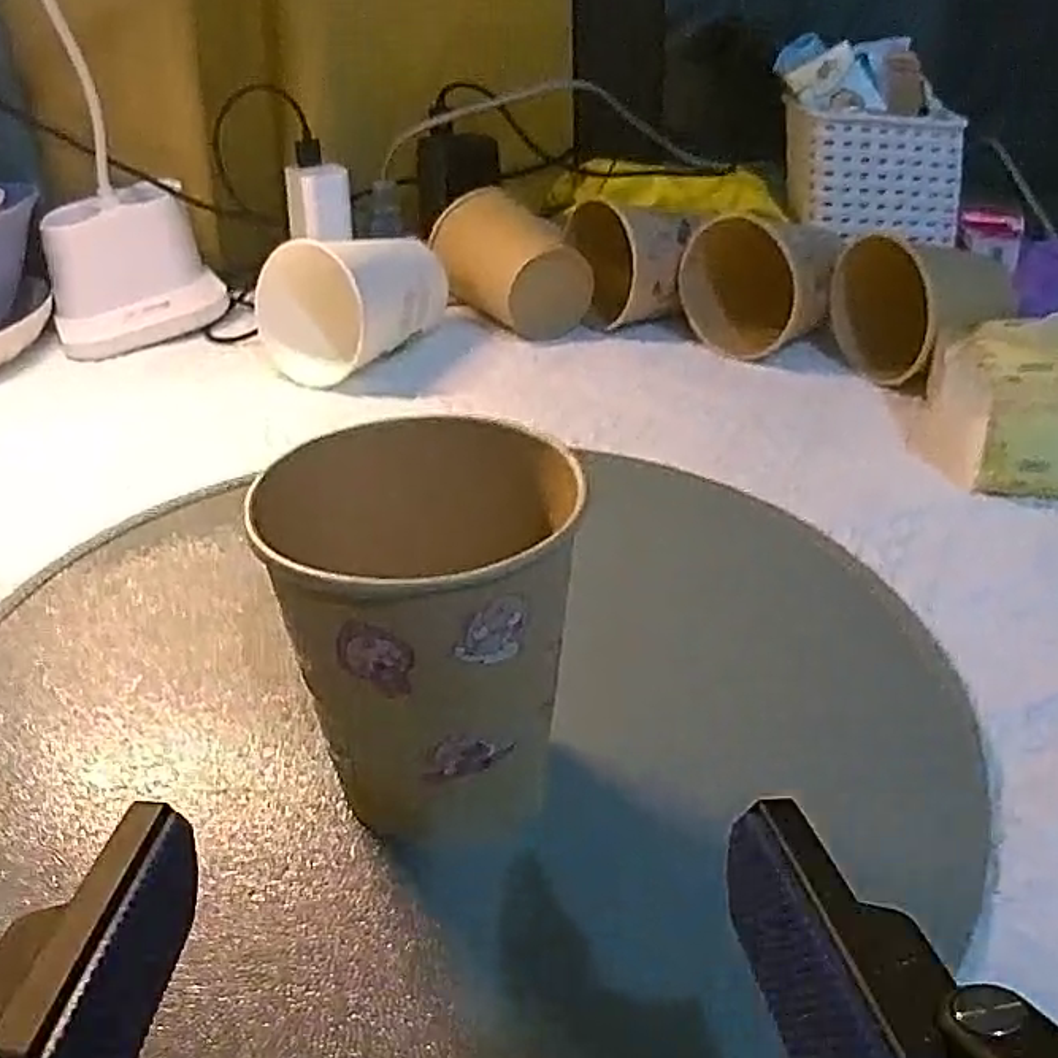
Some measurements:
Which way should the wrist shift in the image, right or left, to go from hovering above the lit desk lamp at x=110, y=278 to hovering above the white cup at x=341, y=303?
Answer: right
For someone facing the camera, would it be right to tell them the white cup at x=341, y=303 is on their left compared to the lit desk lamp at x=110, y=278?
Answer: yes
